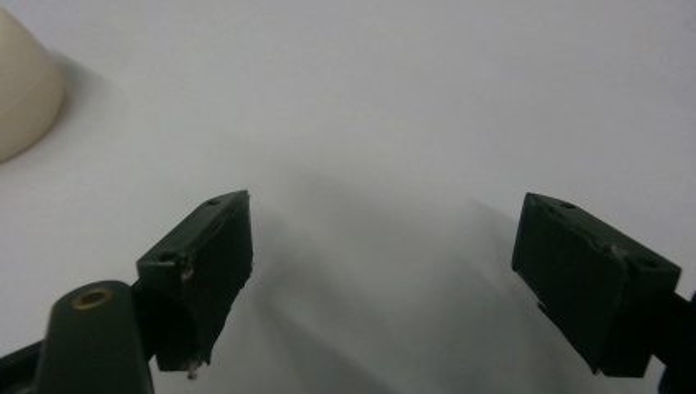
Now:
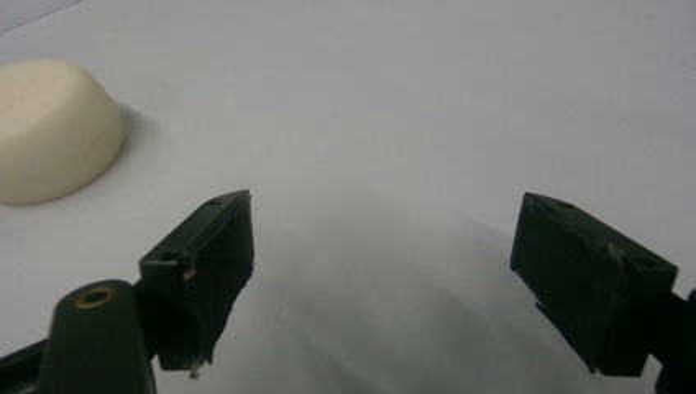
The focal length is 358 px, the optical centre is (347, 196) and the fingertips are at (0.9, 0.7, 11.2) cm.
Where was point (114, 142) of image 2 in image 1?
[51, 100]
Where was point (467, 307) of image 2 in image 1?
[468, 299]
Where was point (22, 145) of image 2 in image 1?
out of view
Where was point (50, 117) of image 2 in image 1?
out of view
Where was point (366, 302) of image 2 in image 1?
[363, 293]
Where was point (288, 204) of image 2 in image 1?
[267, 179]
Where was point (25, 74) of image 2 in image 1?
out of view
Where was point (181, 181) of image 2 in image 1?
[137, 149]
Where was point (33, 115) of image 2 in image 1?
out of view
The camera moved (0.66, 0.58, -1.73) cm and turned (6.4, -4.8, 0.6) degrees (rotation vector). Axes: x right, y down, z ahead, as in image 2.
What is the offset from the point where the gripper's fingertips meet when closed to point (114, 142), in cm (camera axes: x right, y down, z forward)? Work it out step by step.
In image 1: (51, 100)
Lens distortion: small
Corrected for the turn = (51, 100) rotated by (-6.4, 4.8, -0.6) degrees = (103, 149)
Disparity in x = 103 − 114 = -11 px
Pixels from centre = 103 − 347 = -244 px
Depth = (focal length × move right − pixels from centre × move ahead) / disparity = (358 × 0.66 − (-244) × (-1.73)) / (-11) = (236.28 − 422.12) / (-11) = -185.84 / (-11) = 16.9 cm
Right of the camera = (x − centre x) × depth / focal length = (114 − 347) × 16.9 / 358 = -11.0 cm
Down from the camera = (y − centre y) × depth / focal length = (142 − 196) × 16.9 / 358 = -2.5 cm
From the fingertips = (right, down, depth) − fingertips = (-11.0, -2.5, 16.9) − (0.9, 0.7, 11.2) = (-11.9, -3.2, 5.7) cm
If I closed now, would that point be between the fingertips? no
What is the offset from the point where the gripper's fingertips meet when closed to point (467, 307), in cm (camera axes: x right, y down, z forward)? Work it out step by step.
In image 1: (468, 299)
Lens distortion: small
Corrected for the turn = (468, 299) rotated by (-6.4, 4.8, -0.6) degrees = (510, 347)
Disparity in x = 510 − 467 = 43 px
Pixels from centre = 510 − 347 = 163 px
Depth = (focal length × move right − pixels from centre × move ahead) / disparity = (358 × 0.66 − 163 × (-1.73)) / 43 = (236.28 − (-281.99)) / 43 = 518.27 / 43 = 12.1 cm
Right of the camera = (x − centre x) × depth / focal length = (467 − 347) × 12.1 / 358 = 4.1 cm
Down from the camera = (y − centre y) × depth / focal length = (307 − 196) × 12.1 / 358 = 3.8 cm
From the fingertips = (right, down, depth) − fingertips = (4.1, 3.8, 12.1) − (0.9, 0.7, 11.2) = (3.2, 3.1, 0.9) cm
If I closed now, would that point be between the fingertips? no
